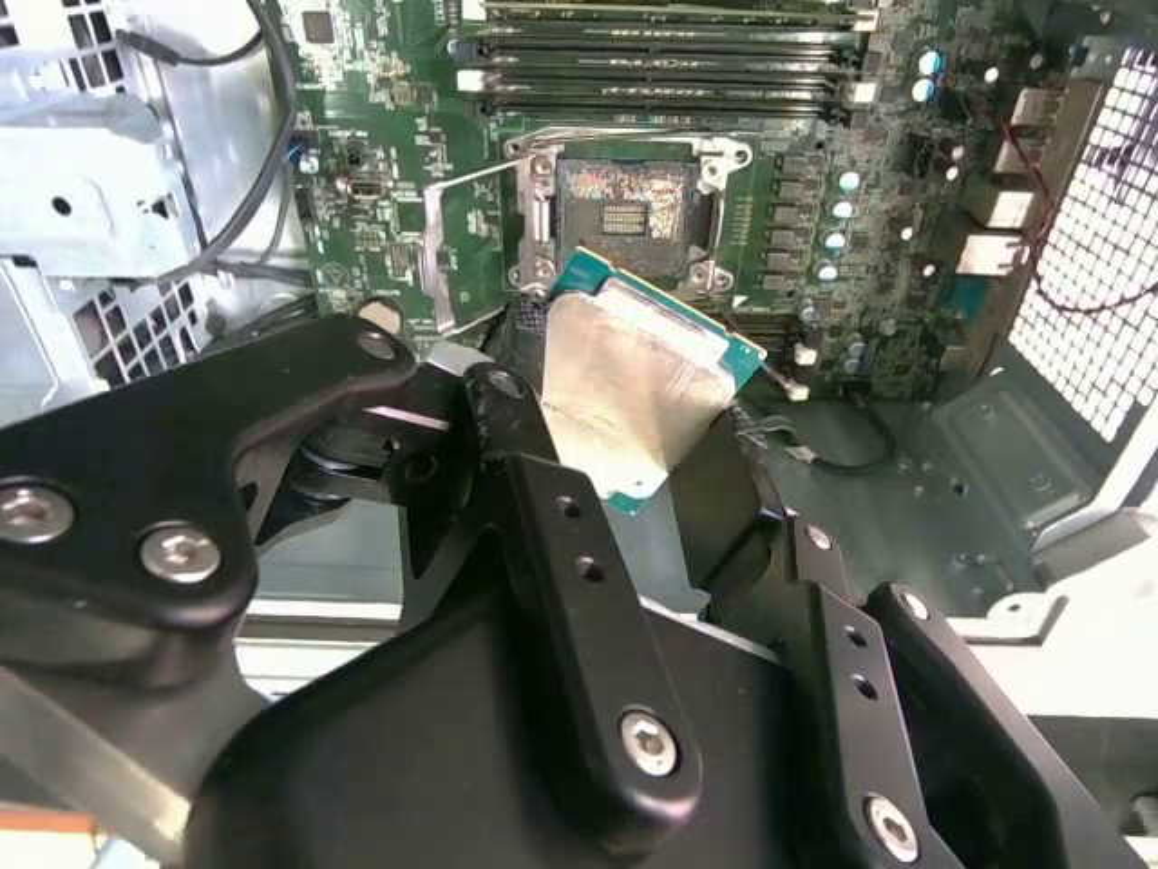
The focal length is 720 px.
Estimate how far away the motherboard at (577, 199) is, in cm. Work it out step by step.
Actual span ~ 30.0 cm
Endpoints: (297, 199), (1032, 199)
Span in pixels = 1032 - 297 = 735 px
Distance from the camera = focal length * actual span / span in pixels = 720 * 30.0 / 735 = 29.4 cm
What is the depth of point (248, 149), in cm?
31.2
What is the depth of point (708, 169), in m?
0.296
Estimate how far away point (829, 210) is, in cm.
30.6
